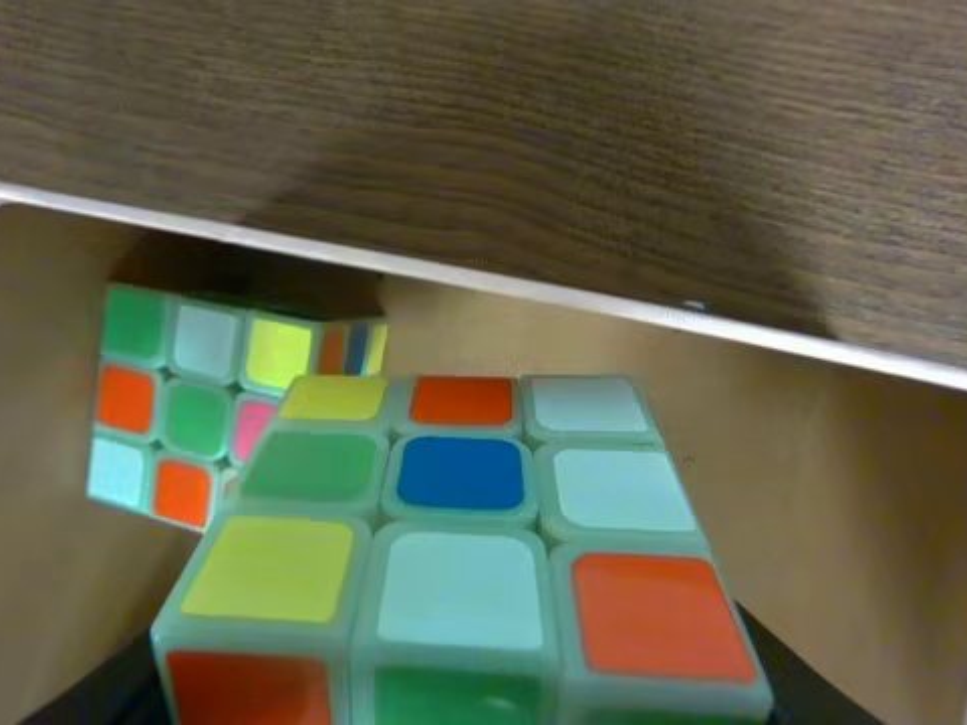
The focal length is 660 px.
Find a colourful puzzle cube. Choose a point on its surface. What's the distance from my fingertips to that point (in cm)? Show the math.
Where the fingertips would meet: at (432, 601), depth ≈ 9.5 cm
Colourful puzzle cube: at (661, 657), depth ≈ 6.1 cm
Ahead = object depth - fingertip depth = 6.1 - 9.5 = -3.4 cm
Right of the fingertips ≈ 2.1 cm
Down from the fingertips ≈ -0.7 cm
Total distance = √(ahead² + right² + down²) = √((-3.4)² + 2.1² + (-0.7)²) = 4.1 cm
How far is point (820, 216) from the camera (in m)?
0.18
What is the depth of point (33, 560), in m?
0.16
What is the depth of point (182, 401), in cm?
15.6
